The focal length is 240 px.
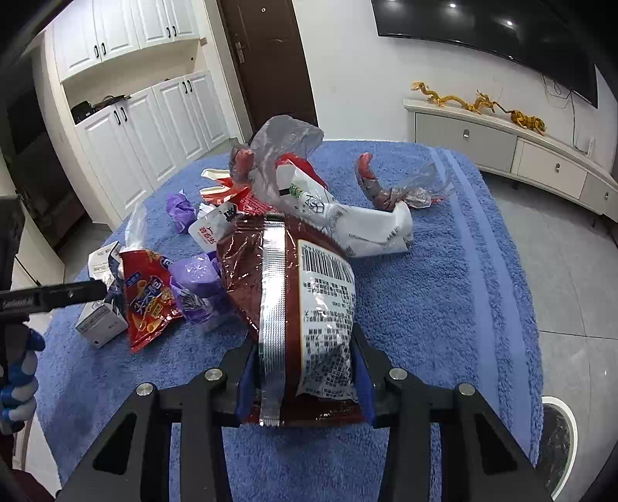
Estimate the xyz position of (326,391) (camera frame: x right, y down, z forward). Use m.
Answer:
(0.009, 0.055, 0.096)

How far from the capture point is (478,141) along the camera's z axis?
0.823m

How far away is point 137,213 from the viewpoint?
8.96 inches

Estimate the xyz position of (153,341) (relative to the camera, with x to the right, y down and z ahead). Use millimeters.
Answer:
(-127, 60, 162)

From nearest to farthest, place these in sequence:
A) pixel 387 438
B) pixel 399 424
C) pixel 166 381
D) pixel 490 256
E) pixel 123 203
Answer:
pixel 399 424
pixel 387 438
pixel 166 381
pixel 490 256
pixel 123 203

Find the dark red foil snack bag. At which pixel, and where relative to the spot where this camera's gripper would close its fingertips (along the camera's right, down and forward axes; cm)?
(270, 278), offset (-1.6, -3.3, -2.8)

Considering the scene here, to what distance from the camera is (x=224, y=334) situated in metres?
0.159

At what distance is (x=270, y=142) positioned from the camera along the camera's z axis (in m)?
0.180

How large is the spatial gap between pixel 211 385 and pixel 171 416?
0.020 meters

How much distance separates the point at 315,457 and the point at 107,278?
0.849ft

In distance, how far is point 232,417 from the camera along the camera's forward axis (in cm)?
6.1

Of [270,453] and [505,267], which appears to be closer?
[270,453]

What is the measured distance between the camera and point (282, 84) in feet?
5.623

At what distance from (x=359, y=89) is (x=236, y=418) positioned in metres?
1.582

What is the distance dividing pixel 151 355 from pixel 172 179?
16.65 inches

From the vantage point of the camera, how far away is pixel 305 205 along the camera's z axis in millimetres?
157

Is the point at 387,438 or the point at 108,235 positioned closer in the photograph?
the point at 387,438

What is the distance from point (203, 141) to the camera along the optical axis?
1837 mm
